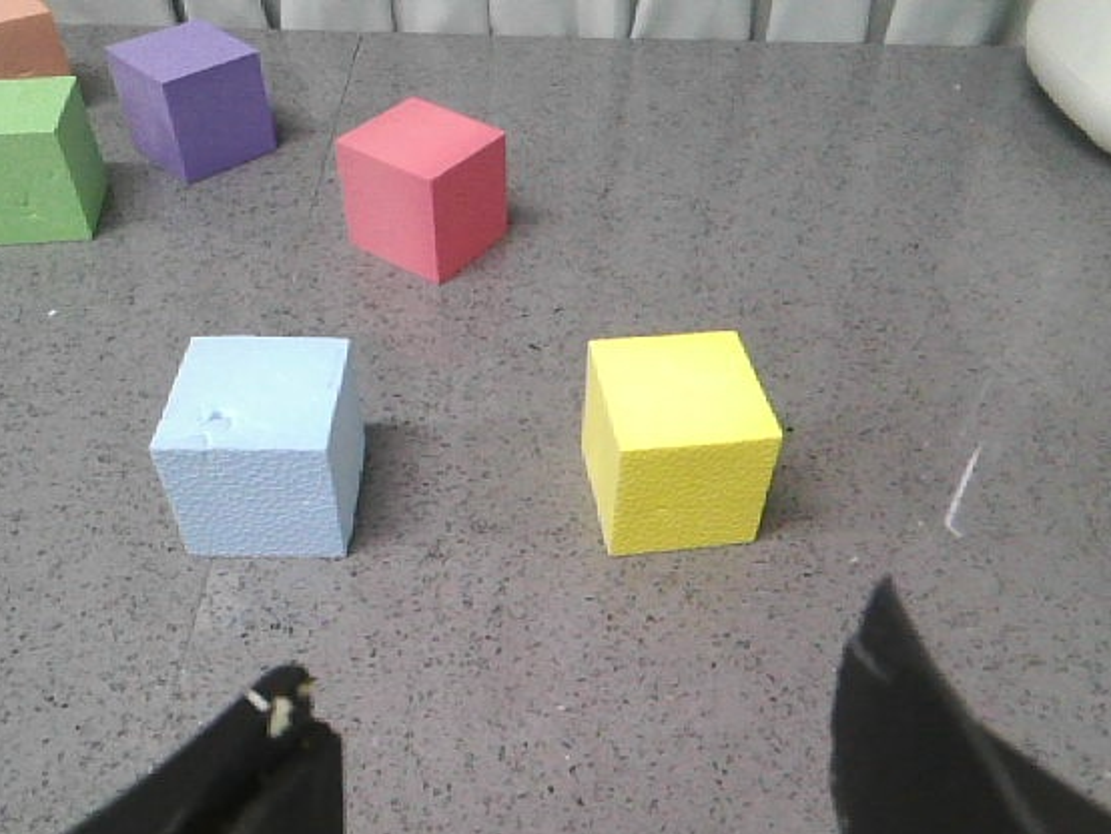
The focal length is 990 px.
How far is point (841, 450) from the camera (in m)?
0.430
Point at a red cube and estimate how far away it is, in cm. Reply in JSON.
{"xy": [420, 169], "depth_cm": 46.9}
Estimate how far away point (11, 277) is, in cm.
49.6
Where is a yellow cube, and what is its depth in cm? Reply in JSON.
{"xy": [682, 432], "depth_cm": 34.9}
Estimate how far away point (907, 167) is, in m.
0.603
